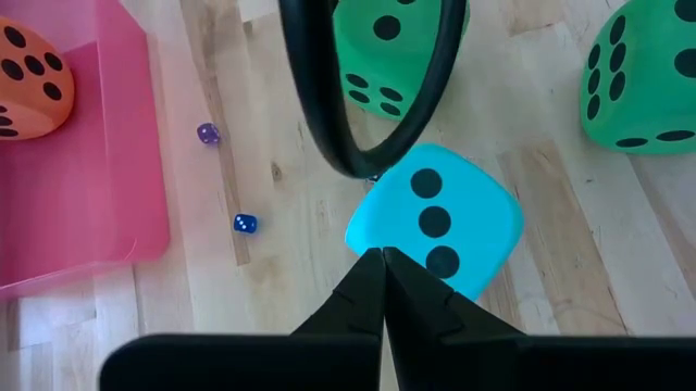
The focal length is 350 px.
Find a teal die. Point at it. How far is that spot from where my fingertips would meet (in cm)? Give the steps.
Where the fingertips would meet: pixel (383, 260), depth ≈ 11.0 cm
Teal die: pixel (436, 222), depth ≈ 18.6 cm
Ahead = object depth − fingertip depth = 18.6 − 11.0 = 7.6 cm
Right of the fingertips ≈ 3.5 cm
Down from the fingertips ≈ -0.7 cm
Distance = √(ahead² + right² + down²) = √(7.6² + 3.5² + (-0.7)²) = 8.4 cm
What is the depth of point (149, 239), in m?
0.27
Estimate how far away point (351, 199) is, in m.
0.28
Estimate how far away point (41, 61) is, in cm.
31.3
